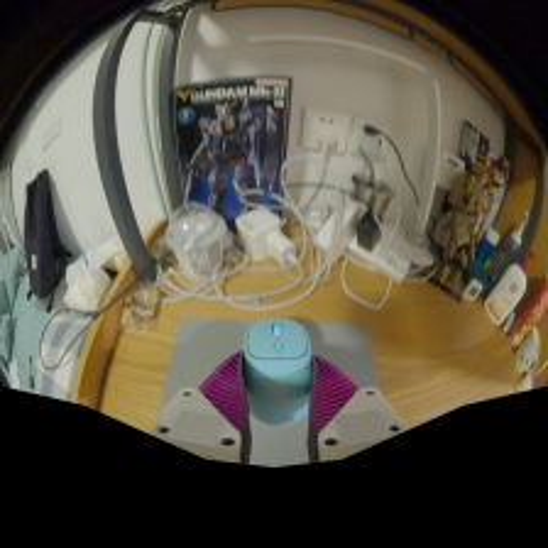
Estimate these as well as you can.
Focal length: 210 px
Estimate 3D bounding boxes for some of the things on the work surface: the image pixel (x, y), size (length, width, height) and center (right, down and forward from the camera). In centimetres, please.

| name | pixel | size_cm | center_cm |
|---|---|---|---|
| crumpled plastic wrapper | [143, 304] | [7.8, 6.0, 2.0] | [-20.4, 5.3, 27.9] |

